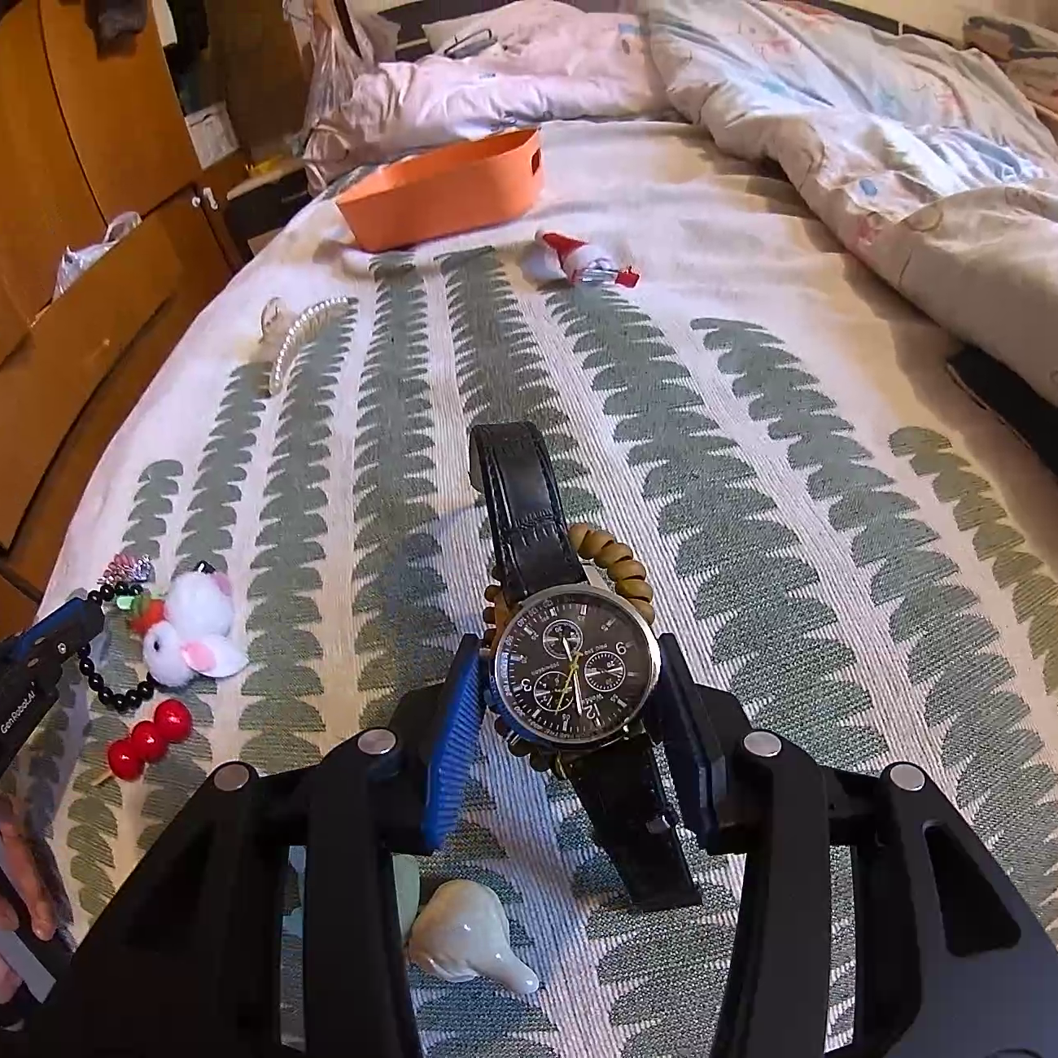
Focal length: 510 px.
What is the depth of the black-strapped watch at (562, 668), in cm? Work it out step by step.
True span ≈ 3.7 cm
Endpoints: (491, 680), (659, 652)
Span in pixels = √((659 - 491)² + (680 - 652)²) = 170 px
Distance = focal length · true span / span in pixels = 510 · 3.7 / 170 = 11.1 cm
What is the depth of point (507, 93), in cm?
62.9
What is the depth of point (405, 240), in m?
0.409
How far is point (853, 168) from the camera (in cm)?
31.1
